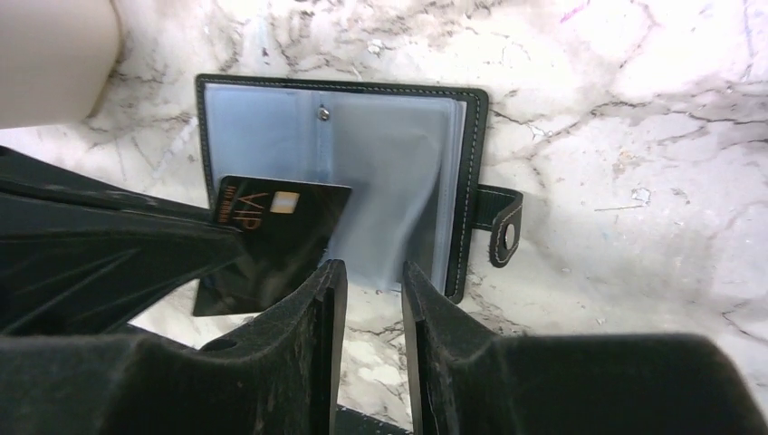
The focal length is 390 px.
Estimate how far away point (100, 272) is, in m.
0.134
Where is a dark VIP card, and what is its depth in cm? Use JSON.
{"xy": [283, 213], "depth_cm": 16.2}
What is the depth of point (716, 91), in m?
0.139
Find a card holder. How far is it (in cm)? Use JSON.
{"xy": [385, 140], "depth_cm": 17.9}
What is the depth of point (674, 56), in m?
0.141
